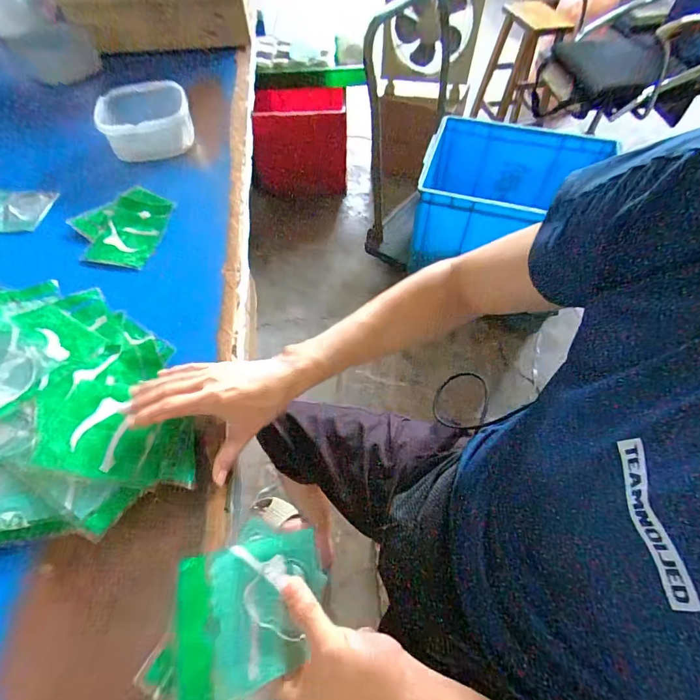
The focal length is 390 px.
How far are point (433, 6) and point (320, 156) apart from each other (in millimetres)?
663

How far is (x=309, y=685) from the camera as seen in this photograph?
0.31 meters

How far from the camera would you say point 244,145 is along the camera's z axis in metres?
0.82

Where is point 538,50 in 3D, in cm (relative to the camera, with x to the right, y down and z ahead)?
(70.9, -113.0, 146.2)

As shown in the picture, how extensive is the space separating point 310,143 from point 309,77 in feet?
0.89

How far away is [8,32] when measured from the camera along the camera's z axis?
1112 millimetres

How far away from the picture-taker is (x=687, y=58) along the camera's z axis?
3.537ft

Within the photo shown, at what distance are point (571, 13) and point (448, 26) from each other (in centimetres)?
83.2

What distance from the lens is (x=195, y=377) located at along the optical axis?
0.41 m

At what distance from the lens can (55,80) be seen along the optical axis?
120.5cm

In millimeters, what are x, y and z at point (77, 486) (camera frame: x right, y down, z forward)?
(-273, 137, 389)

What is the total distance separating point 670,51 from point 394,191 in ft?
3.74

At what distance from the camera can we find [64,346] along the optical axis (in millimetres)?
466

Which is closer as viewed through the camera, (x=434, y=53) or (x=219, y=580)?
(x=219, y=580)

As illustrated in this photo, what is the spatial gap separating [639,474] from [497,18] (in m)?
2.06

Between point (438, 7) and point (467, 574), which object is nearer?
point (467, 574)

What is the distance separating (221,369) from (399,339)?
0.672 ft

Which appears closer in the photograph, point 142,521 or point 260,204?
point 142,521

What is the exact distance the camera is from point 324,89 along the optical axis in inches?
67.90

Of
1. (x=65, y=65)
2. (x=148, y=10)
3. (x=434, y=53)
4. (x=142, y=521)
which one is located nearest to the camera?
(x=142, y=521)

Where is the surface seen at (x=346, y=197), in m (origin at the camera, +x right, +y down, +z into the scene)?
(-0.017, -0.724, 1.835)

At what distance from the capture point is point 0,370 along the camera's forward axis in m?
0.43

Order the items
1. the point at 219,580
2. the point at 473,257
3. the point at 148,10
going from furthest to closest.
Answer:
the point at 148,10, the point at 473,257, the point at 219,580
